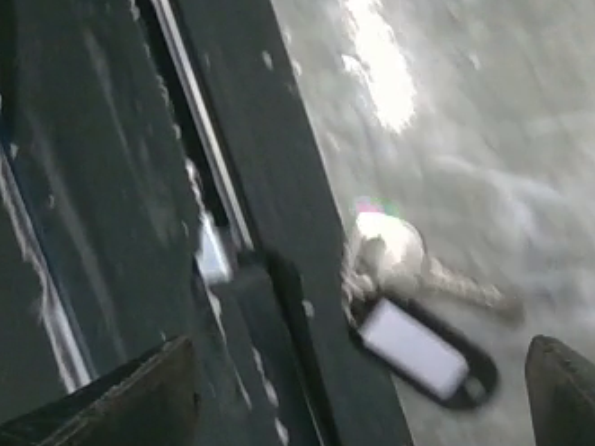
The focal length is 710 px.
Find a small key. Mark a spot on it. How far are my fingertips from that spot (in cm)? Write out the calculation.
Where the fingertips would meet: at (358, 354), depth ≈ 14.9 cm
Small key: at (392, 259), depth ≈ 20.6 cm
Ahead = object depth − fingertip depth = 20.6 − 14.9 = 5.7 cm
Right of the fingertips ≈ 0.8 cm
Down from the fingertips ≈ -2.0 cm
Total distance = √(ahead² + right² + down²) = √(5.7² + 0.8² + (-2.0)²) = 6.1 cm
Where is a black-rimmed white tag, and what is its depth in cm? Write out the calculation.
Position in the image: (399, 333)
Edges: (355, 303), (489, 396)
Size in the image = √((489 − 355)² + (396 − 303)²) = 163 px
True size ≈ 4.8 cm
Depth = focal length × true size / size in the image = 710 × 4.8 / 163 = 20.9 cm
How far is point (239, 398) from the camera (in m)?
0.226
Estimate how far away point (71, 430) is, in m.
0.095
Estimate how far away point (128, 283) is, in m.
0.228
